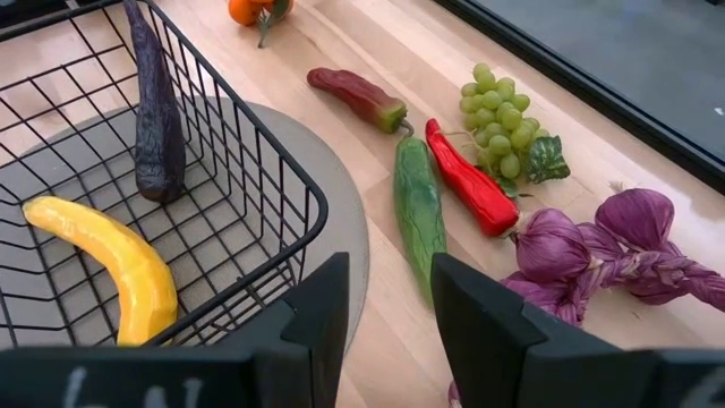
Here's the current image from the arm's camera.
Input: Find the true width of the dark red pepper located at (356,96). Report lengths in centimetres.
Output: roughly 3 centimetres
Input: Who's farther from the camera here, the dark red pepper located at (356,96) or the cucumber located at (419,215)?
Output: The more distant is the dark red pepper.
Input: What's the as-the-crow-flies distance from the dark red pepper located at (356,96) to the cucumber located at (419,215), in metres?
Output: The distance is about 0.15 metres.
